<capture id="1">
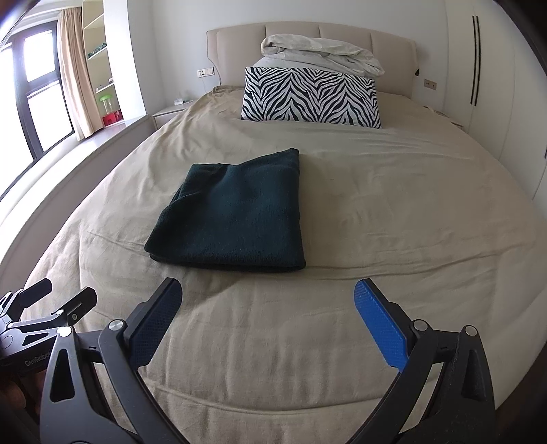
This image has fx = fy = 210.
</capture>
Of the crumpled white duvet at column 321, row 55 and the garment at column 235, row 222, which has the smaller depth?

the garment

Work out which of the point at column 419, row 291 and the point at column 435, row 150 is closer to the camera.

the point at column 419, row 291

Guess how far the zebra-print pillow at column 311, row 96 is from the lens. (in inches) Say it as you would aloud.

twenty-nine inches

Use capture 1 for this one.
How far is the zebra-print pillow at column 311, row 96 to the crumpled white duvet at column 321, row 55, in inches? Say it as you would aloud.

ten inches

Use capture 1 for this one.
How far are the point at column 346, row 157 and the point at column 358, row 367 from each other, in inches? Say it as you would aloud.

twenty-one inches

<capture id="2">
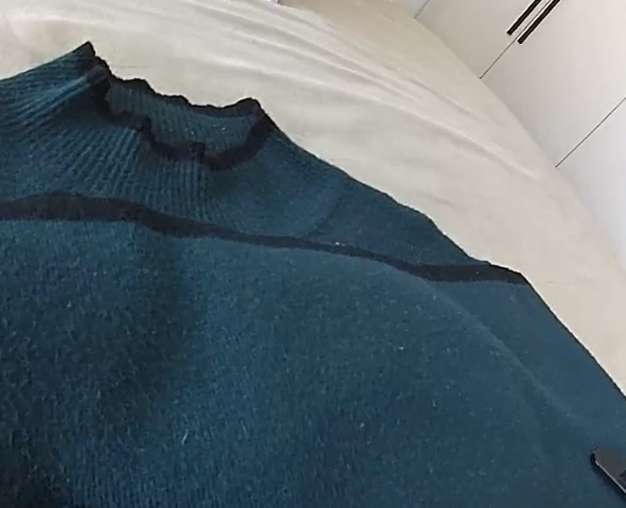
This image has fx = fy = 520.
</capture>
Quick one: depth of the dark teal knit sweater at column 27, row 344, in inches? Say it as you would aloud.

four inches

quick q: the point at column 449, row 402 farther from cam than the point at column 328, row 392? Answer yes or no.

yes

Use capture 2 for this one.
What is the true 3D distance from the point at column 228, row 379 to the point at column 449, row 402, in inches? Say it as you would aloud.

three inches

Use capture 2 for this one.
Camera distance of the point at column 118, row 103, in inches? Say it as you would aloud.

eight inches

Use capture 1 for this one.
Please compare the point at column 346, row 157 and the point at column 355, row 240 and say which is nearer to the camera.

the point at column 355, row 240

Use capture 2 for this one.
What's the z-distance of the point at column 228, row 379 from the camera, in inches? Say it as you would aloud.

five inches

